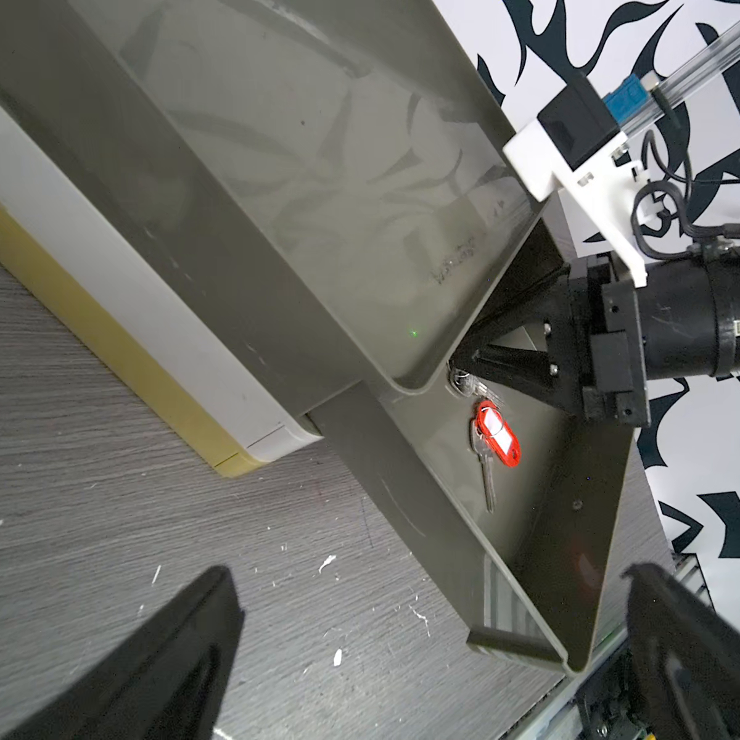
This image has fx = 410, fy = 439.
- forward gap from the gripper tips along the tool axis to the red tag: 152 mm
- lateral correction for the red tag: right
